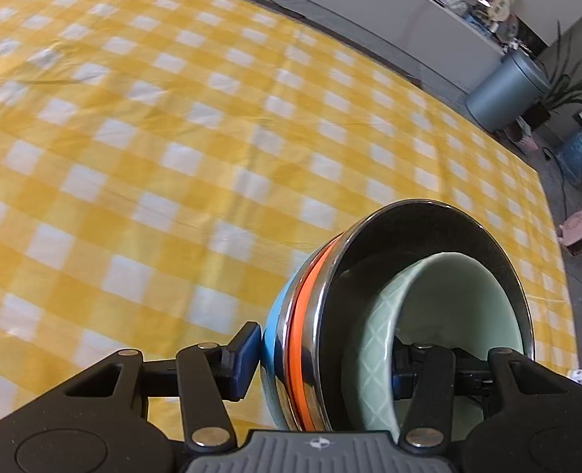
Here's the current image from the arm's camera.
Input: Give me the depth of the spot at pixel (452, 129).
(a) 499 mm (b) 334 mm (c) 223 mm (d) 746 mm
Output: a
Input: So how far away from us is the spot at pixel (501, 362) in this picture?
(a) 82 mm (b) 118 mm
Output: a
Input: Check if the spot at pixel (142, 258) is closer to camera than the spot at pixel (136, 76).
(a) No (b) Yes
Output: b
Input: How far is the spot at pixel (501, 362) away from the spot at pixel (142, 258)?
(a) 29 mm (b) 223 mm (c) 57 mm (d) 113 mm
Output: b
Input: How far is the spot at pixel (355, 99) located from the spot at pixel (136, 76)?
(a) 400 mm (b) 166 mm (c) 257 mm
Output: c
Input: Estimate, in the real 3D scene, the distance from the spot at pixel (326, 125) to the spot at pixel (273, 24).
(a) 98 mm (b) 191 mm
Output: b
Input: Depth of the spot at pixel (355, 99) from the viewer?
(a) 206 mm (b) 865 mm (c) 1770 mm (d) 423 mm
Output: d
